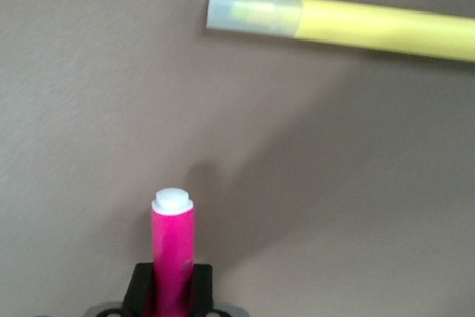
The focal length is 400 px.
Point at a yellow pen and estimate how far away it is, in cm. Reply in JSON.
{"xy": [386, 29], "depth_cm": 15.6}
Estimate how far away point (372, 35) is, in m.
0.156
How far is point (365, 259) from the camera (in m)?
0.188
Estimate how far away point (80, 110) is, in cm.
17.2
